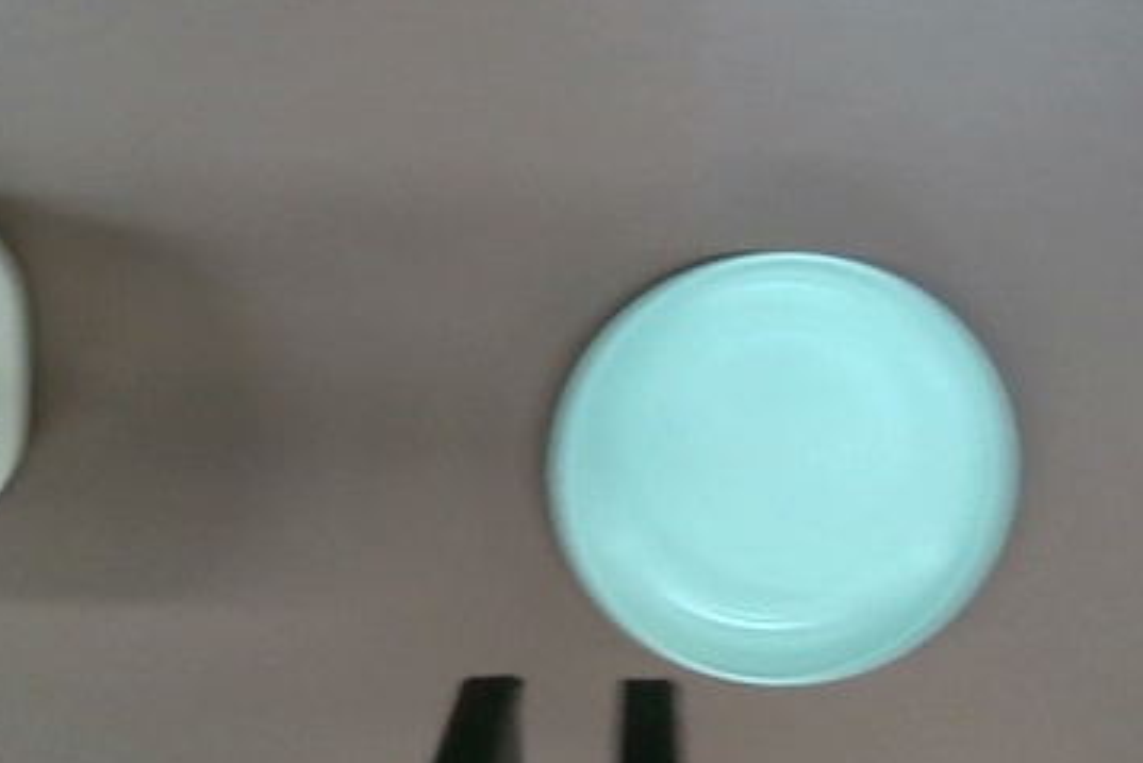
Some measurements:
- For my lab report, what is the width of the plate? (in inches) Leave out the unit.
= 8.1
